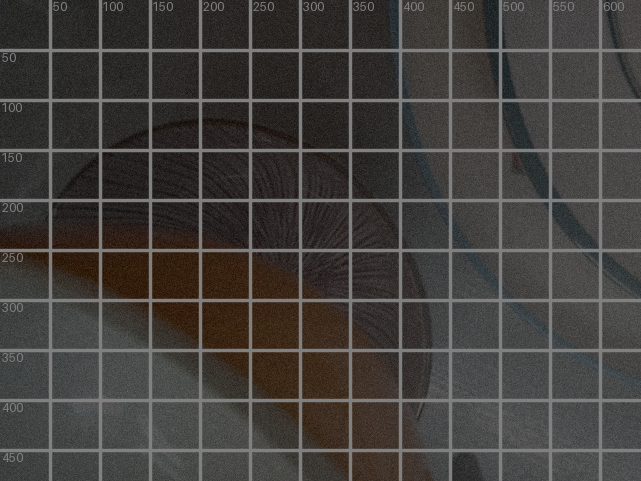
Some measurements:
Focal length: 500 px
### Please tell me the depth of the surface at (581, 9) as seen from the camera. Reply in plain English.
Looks like 115 millimeters.

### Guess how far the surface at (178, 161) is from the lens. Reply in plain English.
It's 149 millimeters away.

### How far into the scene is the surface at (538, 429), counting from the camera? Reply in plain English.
It's about 191 millimeters away.

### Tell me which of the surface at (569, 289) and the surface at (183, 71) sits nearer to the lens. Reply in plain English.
The surface at (569, 289) is closer.

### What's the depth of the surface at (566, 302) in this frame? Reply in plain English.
Around 131 millimeters.

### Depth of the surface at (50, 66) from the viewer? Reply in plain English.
Approximately 206 millimeters.

